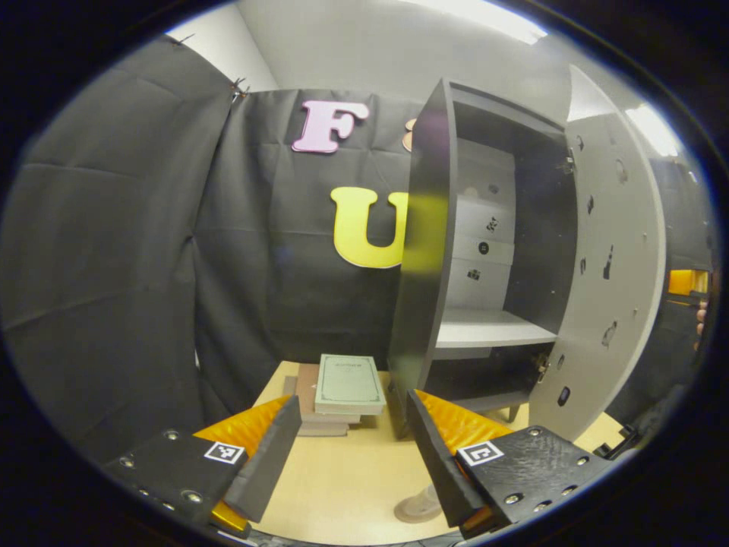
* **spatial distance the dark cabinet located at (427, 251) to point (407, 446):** 57.7 cm.
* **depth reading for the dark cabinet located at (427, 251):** 50.9 cm.
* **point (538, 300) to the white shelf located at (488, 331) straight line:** 23.1 cm.
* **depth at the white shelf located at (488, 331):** 52.2 cm.
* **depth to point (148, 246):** 52.6 cm.
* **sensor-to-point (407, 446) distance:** 48.5 cm.
